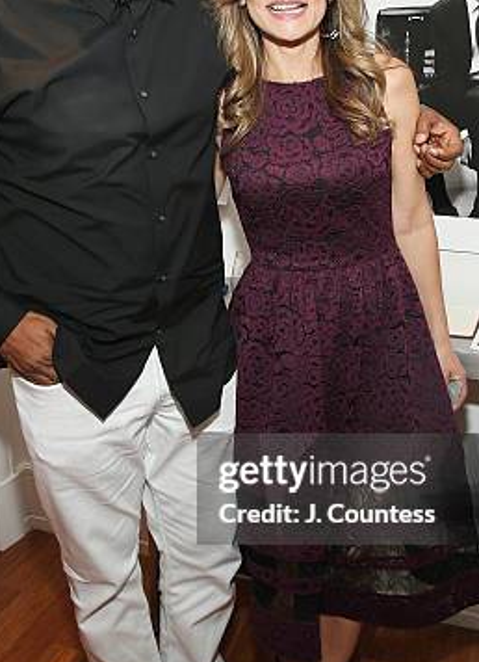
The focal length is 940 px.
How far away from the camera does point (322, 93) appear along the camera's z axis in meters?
1.70

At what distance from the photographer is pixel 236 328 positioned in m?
1.85

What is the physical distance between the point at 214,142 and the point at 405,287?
1.49 feet

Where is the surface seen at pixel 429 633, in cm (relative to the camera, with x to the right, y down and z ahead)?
(49, 78, 245)

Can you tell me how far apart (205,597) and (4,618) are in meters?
0.81

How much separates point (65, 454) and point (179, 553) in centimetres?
37

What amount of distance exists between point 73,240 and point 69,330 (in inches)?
6.6

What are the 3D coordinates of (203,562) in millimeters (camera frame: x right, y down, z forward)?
(-74, 475, 1954)

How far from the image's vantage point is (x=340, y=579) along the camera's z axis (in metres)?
1.91

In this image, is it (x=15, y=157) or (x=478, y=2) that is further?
(x=478, y=2)

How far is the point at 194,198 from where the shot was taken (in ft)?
5.64

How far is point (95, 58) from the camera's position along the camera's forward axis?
5.21ft

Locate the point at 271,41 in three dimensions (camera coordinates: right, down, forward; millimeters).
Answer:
(60, -536, 1726)

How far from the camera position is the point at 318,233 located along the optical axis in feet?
5.69

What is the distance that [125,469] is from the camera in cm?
182

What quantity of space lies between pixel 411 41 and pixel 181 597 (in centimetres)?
128

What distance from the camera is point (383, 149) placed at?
5.59 feet

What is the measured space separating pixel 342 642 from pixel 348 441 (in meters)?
0.45

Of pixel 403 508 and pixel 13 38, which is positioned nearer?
pixel 13 38

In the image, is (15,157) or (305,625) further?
(305,625)

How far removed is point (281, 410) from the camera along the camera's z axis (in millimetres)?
1818
